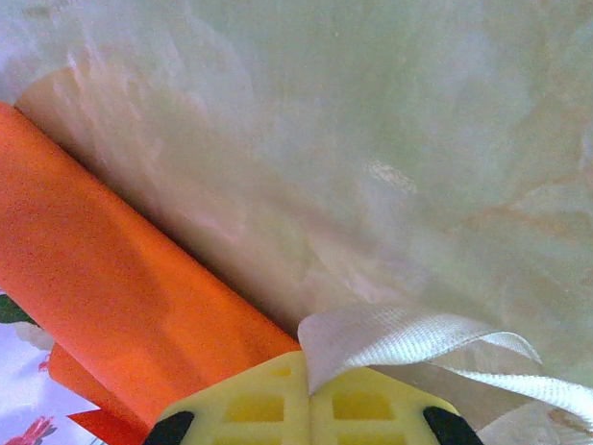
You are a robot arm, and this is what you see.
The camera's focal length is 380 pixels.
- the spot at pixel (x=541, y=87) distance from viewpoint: 2.1 in
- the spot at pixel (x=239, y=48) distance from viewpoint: 3.4 in
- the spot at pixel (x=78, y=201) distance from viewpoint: 6.9 in
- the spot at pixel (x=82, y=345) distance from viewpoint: 6.1 in
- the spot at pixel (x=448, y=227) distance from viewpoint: 3.2 in
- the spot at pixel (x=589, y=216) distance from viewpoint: 2.4 in
